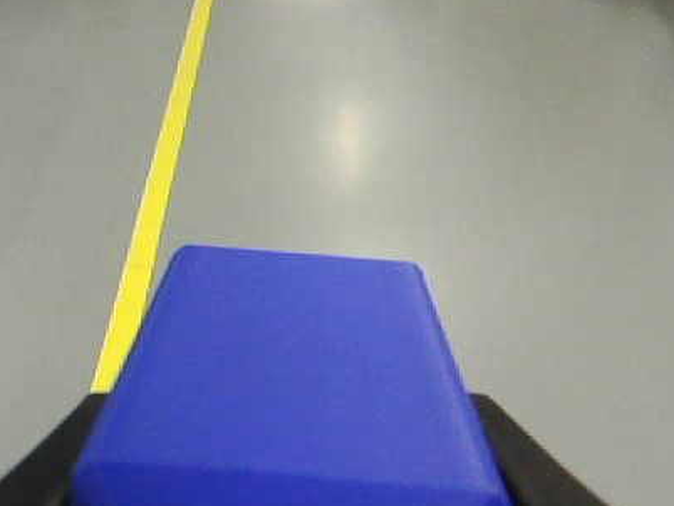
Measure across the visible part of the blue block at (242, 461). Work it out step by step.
Actual size ≈ 4.6 cm
Edges: (79, 461), (493, 461)
Size in pixels = 493 - 79 = 414 px
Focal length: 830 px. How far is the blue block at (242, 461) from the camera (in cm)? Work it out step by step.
Distance from the camera = focal length × actual size / size in pixels = 830 × 4.6 / 414 = 9.2 cm
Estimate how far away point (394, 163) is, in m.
2.04
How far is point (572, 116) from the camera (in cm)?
231.2
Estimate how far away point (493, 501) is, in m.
0.09
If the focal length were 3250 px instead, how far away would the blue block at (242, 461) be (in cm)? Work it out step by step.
Distance from the camera = focal length × actual size / size in pixels = 3250 × 4.6 / 414 = 36.1 cm
